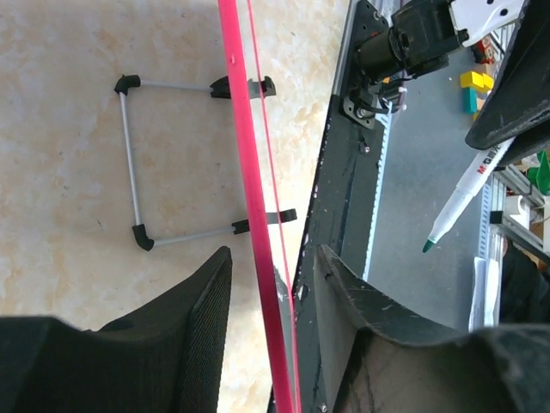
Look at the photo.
Depth of pixel <242, 114> from the viewer?
A) 38 mm
B) 20 mm
C) 128 mm
D) 69 mm
-> C
Looking at this photo, what's the depth of pixel <443, 376>?
A) 64 mm
B) 42 mm
C) 27 mm
D) 18 mm
-> B
Measure the straight-line distance from pixel <494, 294> to pixel <443, 376>.
A) 1709 mm
B) 841 mm
-> B
Find the distance between pixel <461, 188> and the camera.
A) 82 mm
B) 179 mm
C) 391 mm
-> B
What's the straight distance from pixel <461, 188> over to pixel <242, 114>?
A) 116 mm
B) 196 mm
C) 332 mm
D) 563 mm
-> A
What's the depth of pixel <24, 247> in this frame?
A) 182 mm
B) 280 mm
C) 432 mm
-> B
Depth reading at pixel <494, 294>?
A) 749 mm
B) 2201 mm
C) 1284 mm
D) 437 mm
-> A
